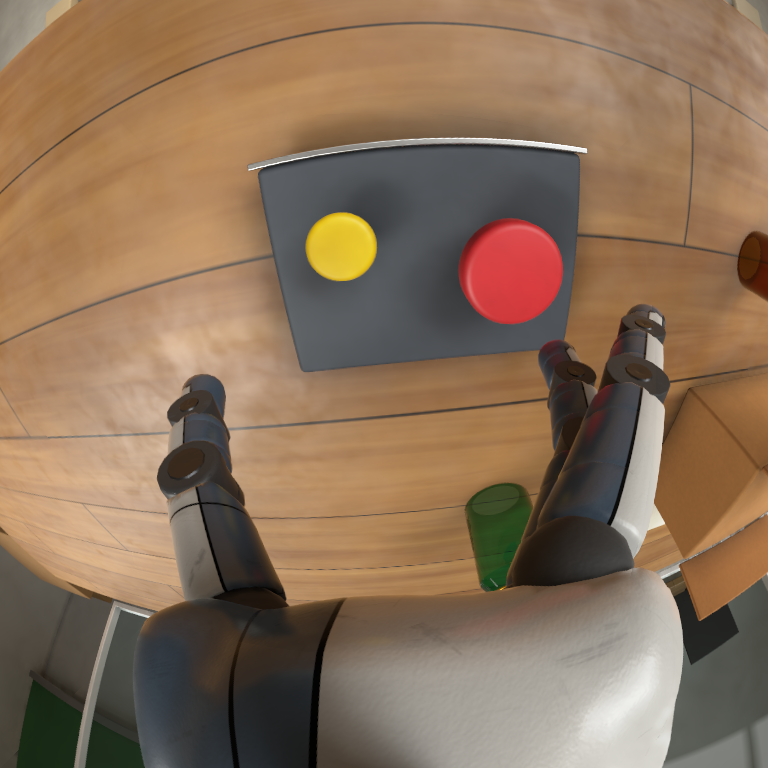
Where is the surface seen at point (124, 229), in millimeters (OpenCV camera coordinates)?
(-184, -110, 180)

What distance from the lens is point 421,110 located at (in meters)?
0.154

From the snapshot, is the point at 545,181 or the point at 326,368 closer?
the point at 545,181

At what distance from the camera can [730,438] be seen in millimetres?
210

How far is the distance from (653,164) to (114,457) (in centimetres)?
58.2

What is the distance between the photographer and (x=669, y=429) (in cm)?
31.0

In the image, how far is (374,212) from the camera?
0.165 m

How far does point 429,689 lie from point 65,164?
32.9 cm

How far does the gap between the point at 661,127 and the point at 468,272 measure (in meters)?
0.208

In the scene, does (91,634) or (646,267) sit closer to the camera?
(646,267)

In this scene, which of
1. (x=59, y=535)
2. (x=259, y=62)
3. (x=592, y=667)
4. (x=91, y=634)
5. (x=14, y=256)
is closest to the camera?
(x=592, y=667)

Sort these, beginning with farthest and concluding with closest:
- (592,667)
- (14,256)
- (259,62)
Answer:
(14,256), (259,62), (592,667)

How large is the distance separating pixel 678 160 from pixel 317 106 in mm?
260

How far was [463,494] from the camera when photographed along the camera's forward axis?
0.345 meters

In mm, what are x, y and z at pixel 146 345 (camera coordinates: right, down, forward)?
(-192, -31, 234)

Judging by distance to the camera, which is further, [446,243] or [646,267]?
[646,267]

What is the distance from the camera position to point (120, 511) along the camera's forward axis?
1.238 ft

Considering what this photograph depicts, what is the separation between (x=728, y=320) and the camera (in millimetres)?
228

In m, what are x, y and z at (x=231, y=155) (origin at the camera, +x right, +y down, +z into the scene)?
(-0.092, -0.138, 0.163)

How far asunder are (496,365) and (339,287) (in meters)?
0.135

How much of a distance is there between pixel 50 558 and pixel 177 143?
117.7 centimetres

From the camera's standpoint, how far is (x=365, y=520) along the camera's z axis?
1.203ft

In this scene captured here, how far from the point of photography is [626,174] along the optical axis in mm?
167
